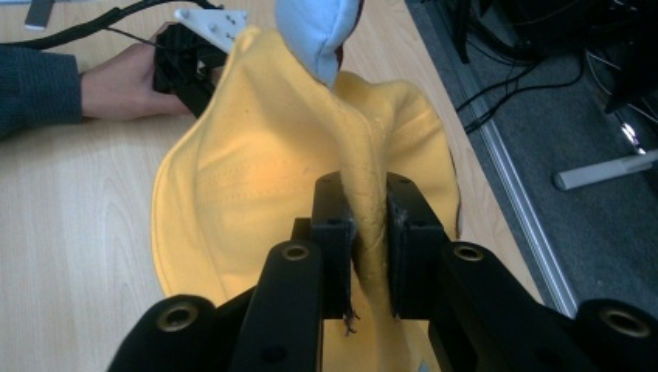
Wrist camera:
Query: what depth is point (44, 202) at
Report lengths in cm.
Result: ~35.0 cm
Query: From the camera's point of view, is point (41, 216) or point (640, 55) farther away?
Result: Point (640, 55)
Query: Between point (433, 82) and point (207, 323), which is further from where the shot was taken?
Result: Point (433, 82)
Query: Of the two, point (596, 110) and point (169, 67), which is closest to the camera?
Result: Point (169, 67)
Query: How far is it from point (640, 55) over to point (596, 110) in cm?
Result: ~30.9 cm
